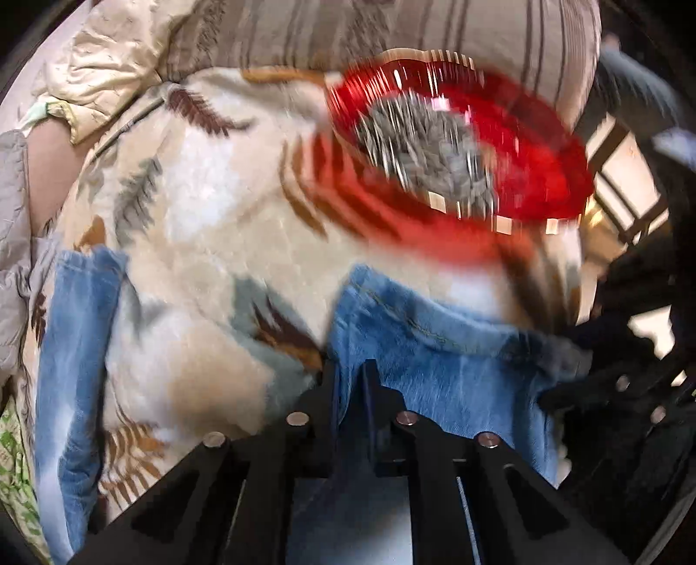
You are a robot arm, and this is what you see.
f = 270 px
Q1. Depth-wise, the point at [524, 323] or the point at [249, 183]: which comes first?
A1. the point at [524, 323]

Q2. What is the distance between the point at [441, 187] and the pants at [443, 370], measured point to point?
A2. 4.6 in

